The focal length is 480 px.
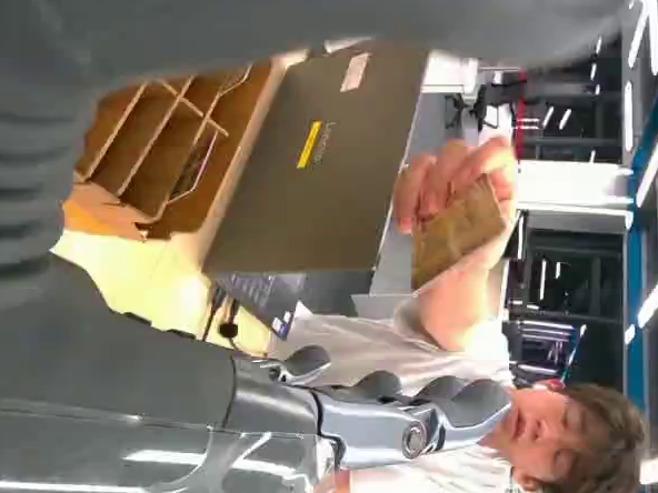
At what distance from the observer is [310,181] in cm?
56.8

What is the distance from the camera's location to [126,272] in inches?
20.06

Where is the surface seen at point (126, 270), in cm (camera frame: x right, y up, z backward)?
(-20.2, -2.4, -50.9)

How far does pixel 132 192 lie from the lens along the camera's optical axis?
0.390 m

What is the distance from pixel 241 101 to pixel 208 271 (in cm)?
22.9

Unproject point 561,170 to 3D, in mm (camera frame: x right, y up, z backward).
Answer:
(3042, 999, -5990)

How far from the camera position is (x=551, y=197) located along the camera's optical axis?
6000 millimetres

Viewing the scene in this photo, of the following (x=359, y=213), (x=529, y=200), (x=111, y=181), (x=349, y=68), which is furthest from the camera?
(x=529, y=200)

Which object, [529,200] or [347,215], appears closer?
[347,215]

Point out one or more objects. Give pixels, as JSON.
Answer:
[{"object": "card", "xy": [454, 228]}]

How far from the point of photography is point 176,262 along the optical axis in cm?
57.2

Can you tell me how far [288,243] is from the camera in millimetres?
534

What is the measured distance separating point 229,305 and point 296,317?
0.207 meters

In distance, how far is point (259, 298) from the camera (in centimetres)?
71.0

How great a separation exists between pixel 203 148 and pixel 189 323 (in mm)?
290

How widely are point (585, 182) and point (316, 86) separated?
6.170m

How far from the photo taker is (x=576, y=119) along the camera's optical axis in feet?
20.030
